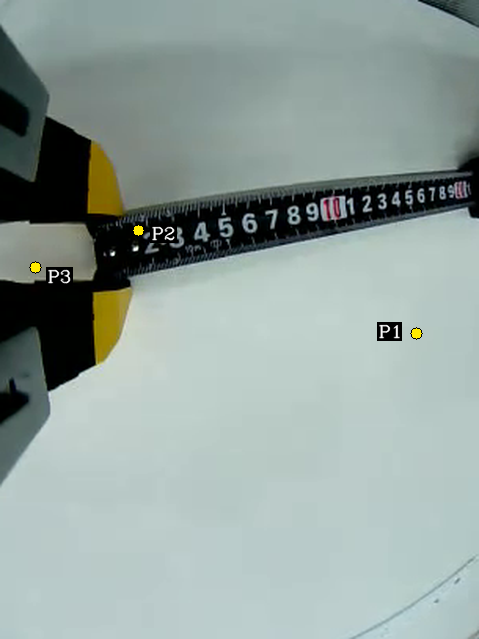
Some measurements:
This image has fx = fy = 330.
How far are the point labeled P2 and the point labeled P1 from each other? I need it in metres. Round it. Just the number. 0.16
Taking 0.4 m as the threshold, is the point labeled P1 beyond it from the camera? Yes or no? no
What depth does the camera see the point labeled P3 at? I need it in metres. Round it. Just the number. 0.12
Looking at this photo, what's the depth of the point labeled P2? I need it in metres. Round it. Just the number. 0.11
